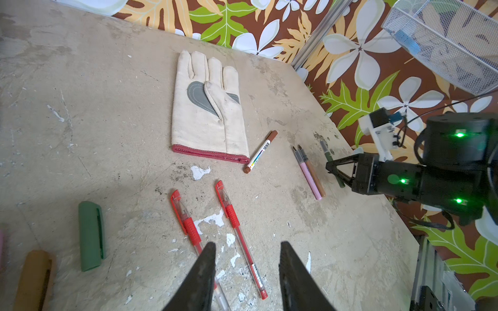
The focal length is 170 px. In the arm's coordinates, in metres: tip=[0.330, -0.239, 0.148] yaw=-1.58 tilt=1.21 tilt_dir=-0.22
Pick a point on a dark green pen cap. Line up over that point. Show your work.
Dark green pen cap: pixel (92, 245)
Going straight down, the gripper lands at: (184, 280)
Error right in the image ≈ -0.088 m
Error up in the image ≈ 0.020 m
Image right, in the arm's axes = (cos(yaw), sin(yaw)) = (cos(-1.58), sin(-1.58)) = (-0.009, -1.000)
Image up, in the arm's axes = (-sin(yaw), cos(yaw)) = (1.000, -0.009)
Move = error right · image right + error up · image up = -0.088 · (-0.009, -1.000) + 0.020 · (1.000, -0.009) = (0.021, 0.088) m
New position = tip + move = (0.330, -0.239) + (0.021, 0.088) = (0.351, -0.151) m
Distance to move = √(0.021² + 0.088²) = 0.090 m
Lined up to begin with (within 0.02 m)? 0.090 ≥ 0.02, so no
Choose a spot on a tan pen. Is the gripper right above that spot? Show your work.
Tan pen: pixel (301, 150)
Going straight down, the gripper lands at: (184, 280)
Error right in the image ≈ 0.215 m
Error up in the image ≈ 0.245 m
Image right, in the arm's axes = (cos(yaw), sin(yaw)) = (cos(-1.58), sin(-1.58)) = (-0.009, -1.000)
Image up, in the arm's axes = (-sin(yaw), cos(yaw)) = (1.000, -0.009)
Move = error right · image right + error up · image up = 0.215 · (-0.009, -1.000) + 0.245 · (1.000, -0.009) = (0.243, -0.217) m
New position = tip + move = (0.330, -0.239) + (0.243, -0.217) = (0.573, -0.456) m
Distance to move = √(0.243² + (-0.217)²) = 0.326 m
Lined up (within 0.02 m)? 0.326 ≥ 0.02, so no
